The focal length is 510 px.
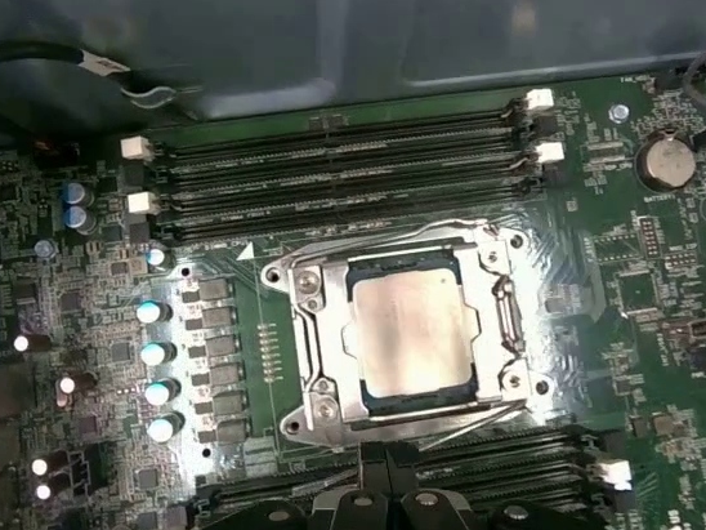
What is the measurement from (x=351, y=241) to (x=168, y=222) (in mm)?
66

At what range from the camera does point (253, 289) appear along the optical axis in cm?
19.1

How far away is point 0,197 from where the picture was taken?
19.0 centimetres

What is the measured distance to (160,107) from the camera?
18.3cm

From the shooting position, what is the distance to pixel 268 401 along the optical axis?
18.6 centimetres

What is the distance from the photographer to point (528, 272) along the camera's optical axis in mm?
197

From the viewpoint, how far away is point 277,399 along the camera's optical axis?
186 mm

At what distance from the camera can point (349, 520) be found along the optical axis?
103mm

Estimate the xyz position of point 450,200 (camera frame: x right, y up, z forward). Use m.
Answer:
(0.037, 0.025, 0.196)

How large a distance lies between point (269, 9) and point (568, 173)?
129mm

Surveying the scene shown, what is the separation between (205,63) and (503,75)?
0.367ft

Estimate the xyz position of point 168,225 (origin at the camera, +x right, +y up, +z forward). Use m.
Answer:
(-0.066, 0.014, 0.182)

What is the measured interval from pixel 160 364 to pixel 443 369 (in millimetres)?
101

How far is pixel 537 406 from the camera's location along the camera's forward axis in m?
0.190

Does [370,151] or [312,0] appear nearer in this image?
[312,0]

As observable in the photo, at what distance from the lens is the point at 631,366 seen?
195 millimetres

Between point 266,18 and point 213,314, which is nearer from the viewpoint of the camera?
point 266,18

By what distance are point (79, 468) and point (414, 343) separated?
123 millimetres

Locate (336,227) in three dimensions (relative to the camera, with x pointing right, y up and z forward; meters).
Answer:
(-0.006, 0.014, 0.194)

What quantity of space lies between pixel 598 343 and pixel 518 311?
0.116 ft
